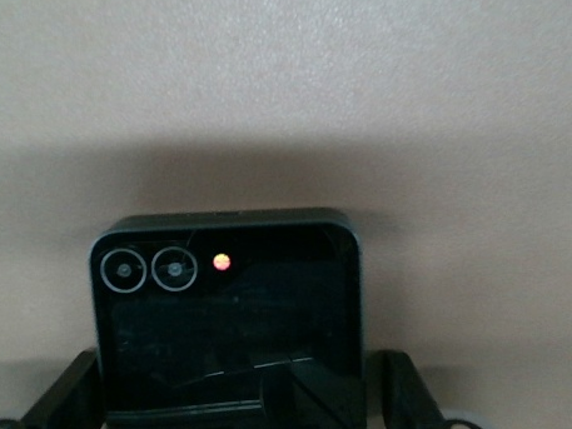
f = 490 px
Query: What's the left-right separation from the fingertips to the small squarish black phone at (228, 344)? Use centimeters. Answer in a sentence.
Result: To be in line with the small squarish black phone at (228, 344), the fingertips should slide 0.2 cm to the left.
